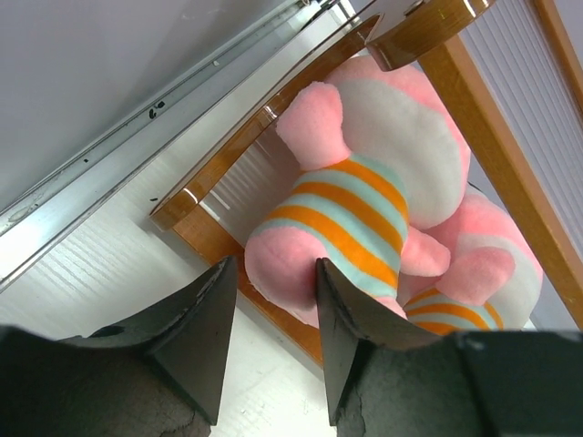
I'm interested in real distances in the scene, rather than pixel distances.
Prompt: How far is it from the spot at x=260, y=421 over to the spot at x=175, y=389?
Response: 17.1 centimeters

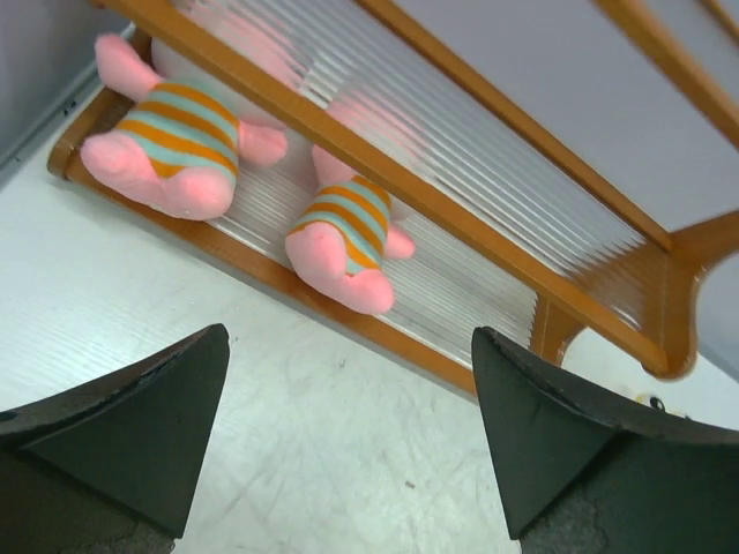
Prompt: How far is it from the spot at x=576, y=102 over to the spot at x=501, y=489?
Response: 37.9 centimeters

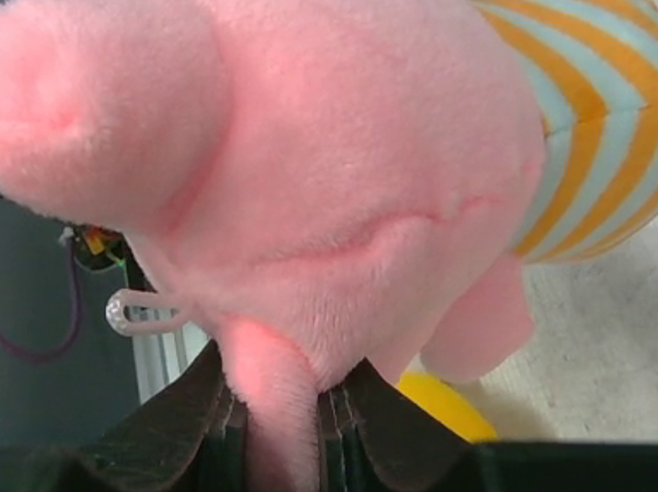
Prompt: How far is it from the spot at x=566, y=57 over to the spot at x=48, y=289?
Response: 53.2 centimeters

